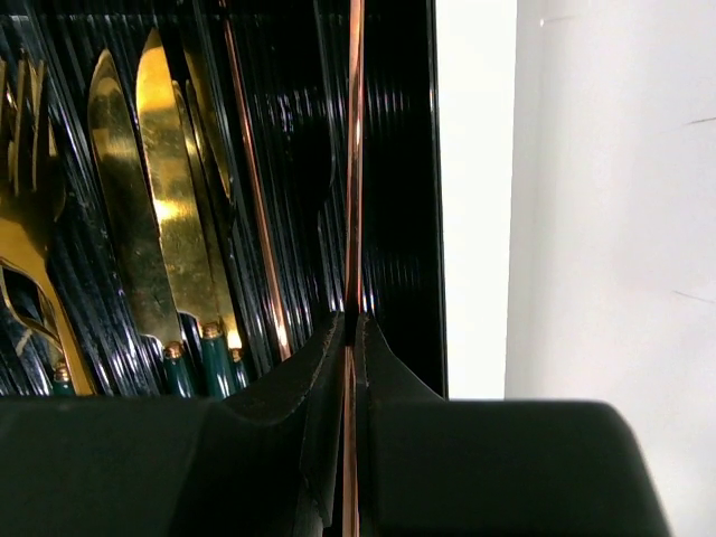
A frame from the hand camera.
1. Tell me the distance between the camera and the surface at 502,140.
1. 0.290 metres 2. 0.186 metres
1
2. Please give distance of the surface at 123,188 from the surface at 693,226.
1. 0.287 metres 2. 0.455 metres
1
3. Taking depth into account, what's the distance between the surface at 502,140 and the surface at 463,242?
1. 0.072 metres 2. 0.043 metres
1
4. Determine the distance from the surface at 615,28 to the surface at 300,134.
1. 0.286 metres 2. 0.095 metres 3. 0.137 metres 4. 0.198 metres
4
